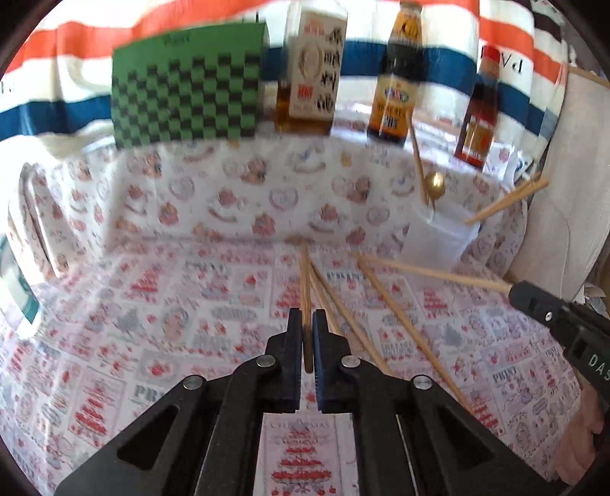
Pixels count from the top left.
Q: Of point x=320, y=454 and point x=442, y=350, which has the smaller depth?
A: point x=320, y=454
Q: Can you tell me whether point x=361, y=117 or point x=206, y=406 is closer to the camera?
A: point x=206, y=406
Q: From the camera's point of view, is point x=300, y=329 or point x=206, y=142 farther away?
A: point x=206, y=142
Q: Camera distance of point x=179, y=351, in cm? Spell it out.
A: seventeen centimetres
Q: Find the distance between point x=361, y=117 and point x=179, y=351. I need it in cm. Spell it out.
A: forty centimetres
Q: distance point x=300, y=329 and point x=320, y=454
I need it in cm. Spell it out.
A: eleven centimetres
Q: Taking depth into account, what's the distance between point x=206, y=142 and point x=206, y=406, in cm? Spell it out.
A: twenty-six centimetres
